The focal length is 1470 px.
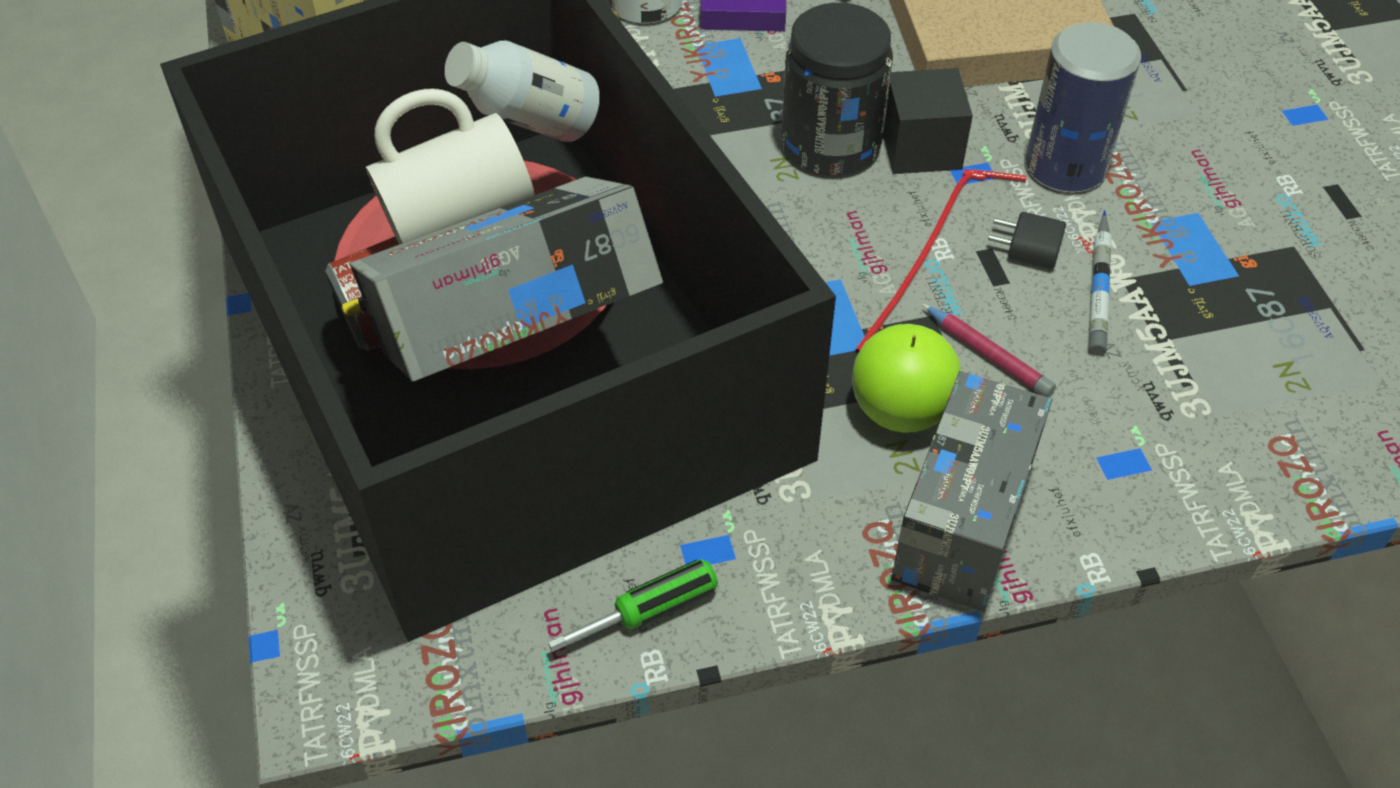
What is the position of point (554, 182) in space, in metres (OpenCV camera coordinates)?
(-0.114, -0.166, 1.155)

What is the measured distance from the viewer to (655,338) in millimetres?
1078

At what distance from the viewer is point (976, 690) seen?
68.96 inches

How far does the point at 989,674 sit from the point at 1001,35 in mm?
829

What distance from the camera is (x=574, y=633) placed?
91.4 cm

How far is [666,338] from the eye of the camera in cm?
107.8

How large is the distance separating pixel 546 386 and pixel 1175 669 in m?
1.05

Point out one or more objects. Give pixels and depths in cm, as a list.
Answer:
- box [970, 490]: 90.7 cm
- charger [1033, 239]: 111.4 cm

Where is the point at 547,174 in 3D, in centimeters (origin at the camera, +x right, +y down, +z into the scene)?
(-12.0, -17.3, 115.9)

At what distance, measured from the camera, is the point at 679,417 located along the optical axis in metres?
0.89

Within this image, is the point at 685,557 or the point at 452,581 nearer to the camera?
the point at 452,581

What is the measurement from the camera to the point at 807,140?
3.805 feet

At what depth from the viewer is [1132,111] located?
1.24 metres

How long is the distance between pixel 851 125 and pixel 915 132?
5.4 centimetres

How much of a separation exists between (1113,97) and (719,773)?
92.8cm

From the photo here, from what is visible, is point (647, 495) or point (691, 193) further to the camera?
point (691, 193)

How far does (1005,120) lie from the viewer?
1229 mm

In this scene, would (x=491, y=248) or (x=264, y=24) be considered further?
(x=264, y=24)
